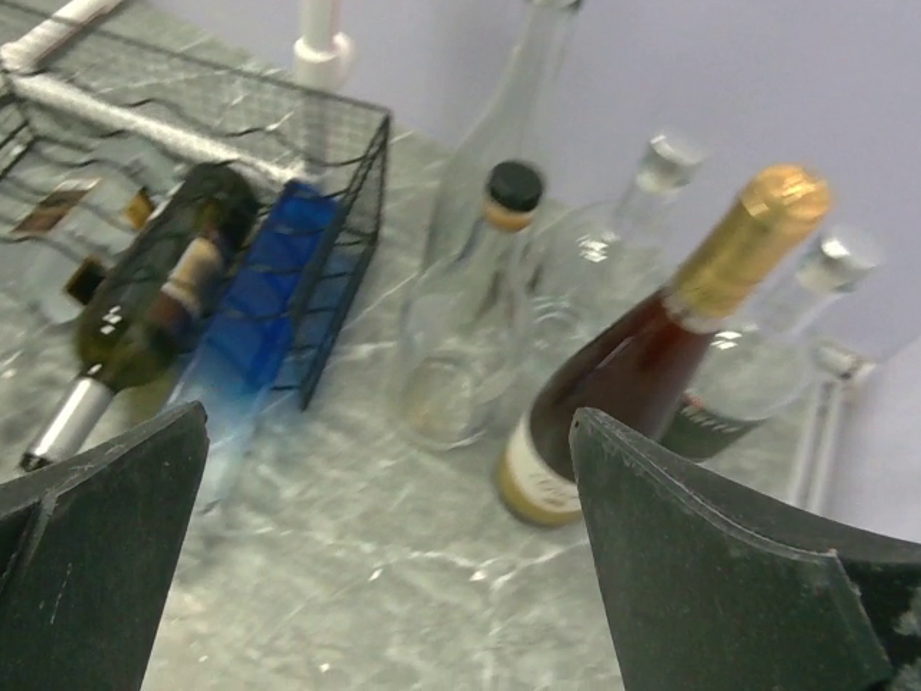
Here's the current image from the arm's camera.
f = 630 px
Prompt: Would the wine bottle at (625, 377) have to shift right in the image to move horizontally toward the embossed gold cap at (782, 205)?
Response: yes

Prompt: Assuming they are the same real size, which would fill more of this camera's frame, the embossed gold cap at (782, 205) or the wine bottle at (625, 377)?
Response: the embossed gold cap

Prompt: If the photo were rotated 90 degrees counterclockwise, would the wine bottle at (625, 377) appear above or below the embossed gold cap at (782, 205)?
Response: below

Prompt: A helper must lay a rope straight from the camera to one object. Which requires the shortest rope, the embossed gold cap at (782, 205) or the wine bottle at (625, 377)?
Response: the embossed gold cap

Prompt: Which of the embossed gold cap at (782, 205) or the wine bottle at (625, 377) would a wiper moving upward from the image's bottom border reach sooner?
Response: the wine bottle

